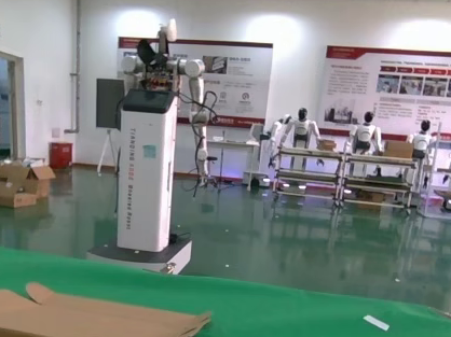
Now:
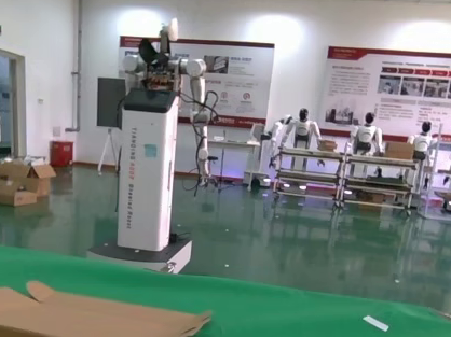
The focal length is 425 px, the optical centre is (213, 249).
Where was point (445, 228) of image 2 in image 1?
[444, 227]
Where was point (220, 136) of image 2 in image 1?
[219, 136]
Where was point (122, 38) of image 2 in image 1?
[120, 39]
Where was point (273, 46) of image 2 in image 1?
[272, 46]
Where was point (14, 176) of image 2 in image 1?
[13, 177]
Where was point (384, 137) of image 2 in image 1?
[383, 136]
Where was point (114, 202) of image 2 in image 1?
[114, 203]
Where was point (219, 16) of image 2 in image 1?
[217, 16]
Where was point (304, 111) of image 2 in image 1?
[303, 111]
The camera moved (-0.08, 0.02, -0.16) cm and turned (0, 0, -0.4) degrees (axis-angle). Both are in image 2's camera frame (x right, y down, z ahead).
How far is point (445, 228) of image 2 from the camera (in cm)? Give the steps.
Match in image 1: (444, 227)
Lens distortion: small
Without the rotation = (444, 227) rotated by (0, 0, 0.4) degrees = (444, 229)
Parallax in x = 444 - 445 = -1 px, too small to triangulate
Depth: about 517.0 cm
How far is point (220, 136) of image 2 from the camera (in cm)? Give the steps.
Match in image 1: (219, 136)
Lens distortion: small
Without the rotation = (219, 136) rotated by (0, 0, 0.4) degrees = (220, 136)
Parallax in x = 220 - 220 = 0 px, too small to triangulate
Depth: about 657.6 cm
